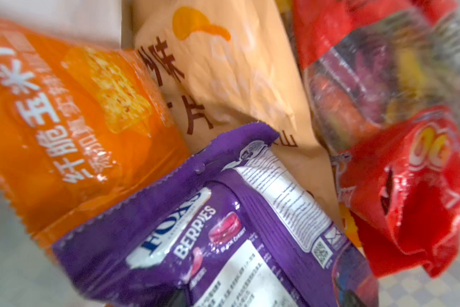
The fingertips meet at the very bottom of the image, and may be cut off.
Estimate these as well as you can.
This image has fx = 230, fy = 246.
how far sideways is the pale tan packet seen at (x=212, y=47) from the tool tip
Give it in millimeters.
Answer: It comes to 23 millimeters to the left.
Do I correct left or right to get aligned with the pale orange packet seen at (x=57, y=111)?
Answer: My answer: left.
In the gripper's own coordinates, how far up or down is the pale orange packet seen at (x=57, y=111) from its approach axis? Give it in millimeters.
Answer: The up/down move of the end effector in its own frame that lines it up with the pale orange packet seen at (x=57, y=111) is 66 millimeters up.
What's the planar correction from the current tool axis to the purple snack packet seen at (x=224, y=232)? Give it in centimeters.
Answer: Go 1.4 centimeters to the left and 2.3 centimeters up.
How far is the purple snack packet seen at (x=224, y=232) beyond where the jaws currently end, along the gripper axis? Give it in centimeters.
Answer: Something like 1.4 centimeters.
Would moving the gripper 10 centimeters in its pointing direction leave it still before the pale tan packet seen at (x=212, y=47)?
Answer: no
